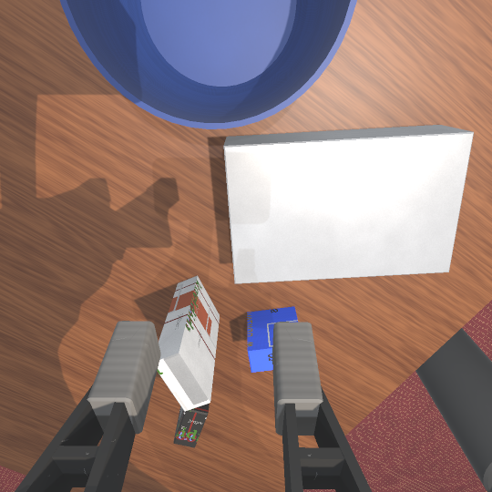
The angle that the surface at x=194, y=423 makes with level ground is 0°.
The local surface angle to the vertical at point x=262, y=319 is 0°.
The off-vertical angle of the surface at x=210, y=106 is 14°.
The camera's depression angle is 66°.
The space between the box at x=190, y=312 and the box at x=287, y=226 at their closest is 3.5 cm.
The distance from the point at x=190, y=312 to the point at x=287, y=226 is 8.8 cm.
